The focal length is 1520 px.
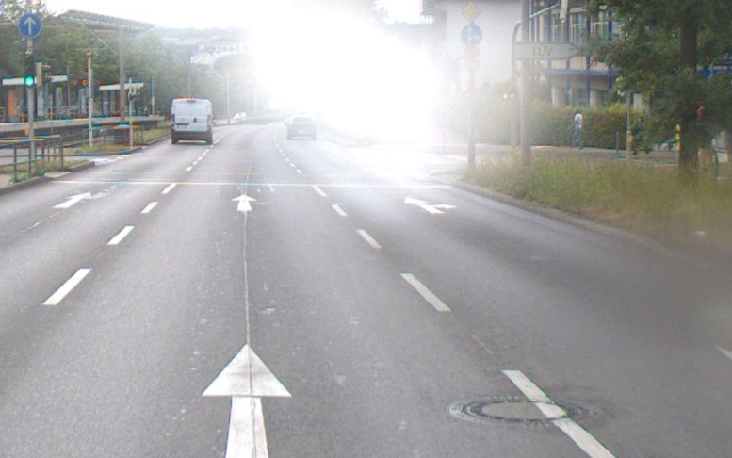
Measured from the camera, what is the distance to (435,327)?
11.4 meters

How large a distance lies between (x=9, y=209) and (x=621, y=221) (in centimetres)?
924

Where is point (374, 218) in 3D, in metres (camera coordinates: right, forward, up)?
(0.12, 23.01, 0.16)

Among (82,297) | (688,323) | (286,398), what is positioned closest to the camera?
(286,398)

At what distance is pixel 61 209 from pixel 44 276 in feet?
31.4

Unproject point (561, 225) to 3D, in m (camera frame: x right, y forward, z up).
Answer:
(2.75, 21.65, 0.05)

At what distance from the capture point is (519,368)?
9.46 meters

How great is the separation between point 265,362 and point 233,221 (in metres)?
12.5

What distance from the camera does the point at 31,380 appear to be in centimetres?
862

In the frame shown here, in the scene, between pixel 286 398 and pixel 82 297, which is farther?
pixel 82 297

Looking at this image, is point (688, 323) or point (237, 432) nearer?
point (237, 432)

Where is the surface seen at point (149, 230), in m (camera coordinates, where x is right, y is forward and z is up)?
(-2.85, 19.92, -0.01)

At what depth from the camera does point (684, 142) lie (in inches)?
891

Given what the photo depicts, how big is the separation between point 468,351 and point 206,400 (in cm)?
245

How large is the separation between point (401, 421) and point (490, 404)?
715 mm

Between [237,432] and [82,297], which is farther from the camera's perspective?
[82,297]

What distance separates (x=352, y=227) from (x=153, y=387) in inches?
492

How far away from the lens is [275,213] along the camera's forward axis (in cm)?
2340

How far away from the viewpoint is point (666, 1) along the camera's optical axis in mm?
21400

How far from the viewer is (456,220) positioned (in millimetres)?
22646

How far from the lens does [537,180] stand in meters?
28.0

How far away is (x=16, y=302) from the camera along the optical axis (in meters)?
12.1

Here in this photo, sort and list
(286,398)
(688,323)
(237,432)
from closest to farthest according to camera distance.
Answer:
(237,432) → (286,398) → (688,323)
